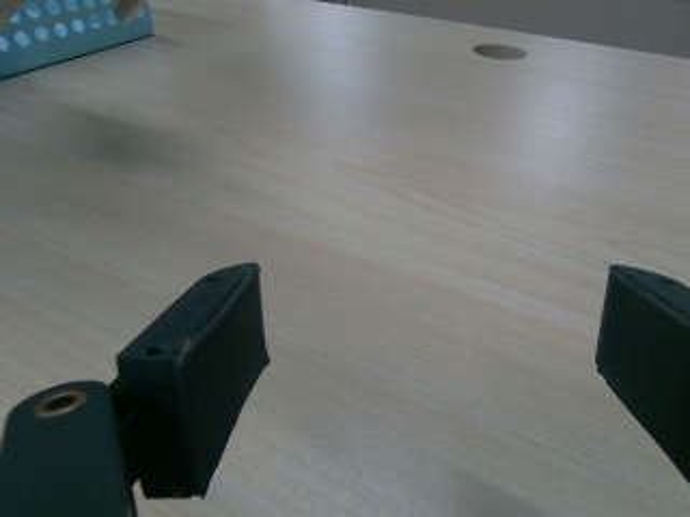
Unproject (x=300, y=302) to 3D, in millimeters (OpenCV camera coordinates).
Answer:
(-16, 16, 176)

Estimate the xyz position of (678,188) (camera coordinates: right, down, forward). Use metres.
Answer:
(0.178, -0.038, 0.234)

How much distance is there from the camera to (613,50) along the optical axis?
0.43 metres

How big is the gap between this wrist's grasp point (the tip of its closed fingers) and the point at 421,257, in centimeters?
8.4

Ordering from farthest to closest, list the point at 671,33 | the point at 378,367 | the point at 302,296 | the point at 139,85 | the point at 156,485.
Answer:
the point at 671,33
the point at 139,85
the point at 302,296
the point at 378,367
the point at 156,485

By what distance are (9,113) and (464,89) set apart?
0.995 ft

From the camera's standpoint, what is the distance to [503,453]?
5.01 inches

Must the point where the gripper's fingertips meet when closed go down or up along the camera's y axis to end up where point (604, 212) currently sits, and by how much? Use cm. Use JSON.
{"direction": "up", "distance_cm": 2.9}

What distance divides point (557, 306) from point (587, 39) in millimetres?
1608

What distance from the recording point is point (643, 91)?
1.128ft

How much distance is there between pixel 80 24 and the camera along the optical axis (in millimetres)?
391

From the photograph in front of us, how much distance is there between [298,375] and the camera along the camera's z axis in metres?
0.15

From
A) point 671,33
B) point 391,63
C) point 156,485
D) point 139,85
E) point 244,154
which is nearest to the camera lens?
point 156,485

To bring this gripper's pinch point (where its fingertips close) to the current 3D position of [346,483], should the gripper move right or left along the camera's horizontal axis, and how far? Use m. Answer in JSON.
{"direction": "left", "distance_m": 0.019}

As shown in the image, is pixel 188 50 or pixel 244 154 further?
pixel 188 50

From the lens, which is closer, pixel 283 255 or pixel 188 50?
pixel 283 255

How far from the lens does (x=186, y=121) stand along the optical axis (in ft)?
0.99

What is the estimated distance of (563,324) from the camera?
163mm

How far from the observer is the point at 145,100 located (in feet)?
1.08

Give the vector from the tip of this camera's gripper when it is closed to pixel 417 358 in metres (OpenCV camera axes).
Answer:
(0.005, 0.027, 0.043)

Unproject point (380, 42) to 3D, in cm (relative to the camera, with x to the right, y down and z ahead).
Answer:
(3.4, -20.4, 43.8)

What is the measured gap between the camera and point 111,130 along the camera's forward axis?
29.2cm

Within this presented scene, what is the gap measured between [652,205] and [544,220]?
61 mm

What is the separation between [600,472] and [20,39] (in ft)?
1.45

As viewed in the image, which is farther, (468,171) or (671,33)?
(671,33)

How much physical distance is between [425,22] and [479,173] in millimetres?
321
